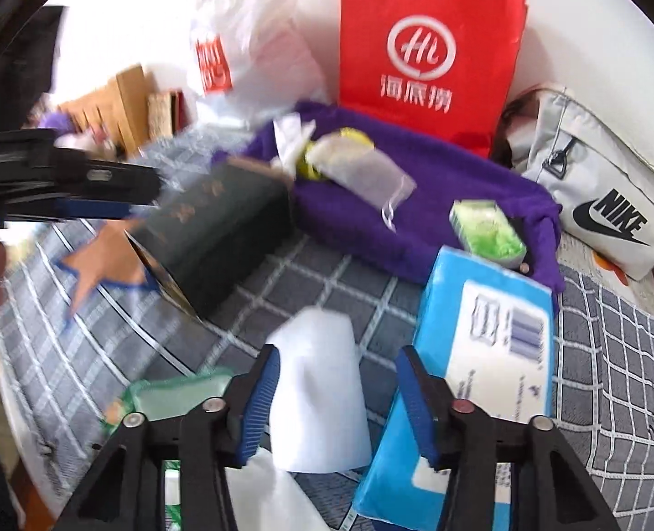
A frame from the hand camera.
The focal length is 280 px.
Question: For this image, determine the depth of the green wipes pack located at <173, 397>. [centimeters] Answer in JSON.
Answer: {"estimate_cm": 14.0}

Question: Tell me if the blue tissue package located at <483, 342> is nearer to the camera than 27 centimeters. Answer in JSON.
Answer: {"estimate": true}

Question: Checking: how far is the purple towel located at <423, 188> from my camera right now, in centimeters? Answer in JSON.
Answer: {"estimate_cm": 30.1}

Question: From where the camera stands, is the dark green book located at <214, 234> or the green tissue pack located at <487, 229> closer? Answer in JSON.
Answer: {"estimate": "dark green book"}

